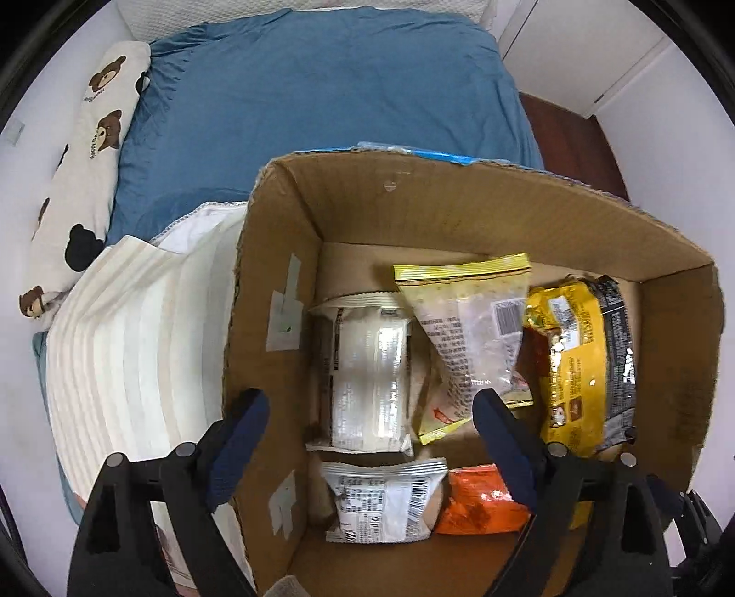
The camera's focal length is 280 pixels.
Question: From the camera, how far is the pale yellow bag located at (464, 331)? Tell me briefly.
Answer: Approximately 15.8 centimetres.

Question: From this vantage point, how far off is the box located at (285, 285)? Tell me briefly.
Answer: The camera is 14.7 centimetres from the box located at (285, 285).

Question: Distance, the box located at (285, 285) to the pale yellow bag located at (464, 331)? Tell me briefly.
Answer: Straight line: 10.3 centimetres.

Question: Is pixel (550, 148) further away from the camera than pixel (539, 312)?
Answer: Yes.

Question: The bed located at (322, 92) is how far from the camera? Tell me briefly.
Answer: The camera is 59.4 centimetres from the bed located at (322, 92).

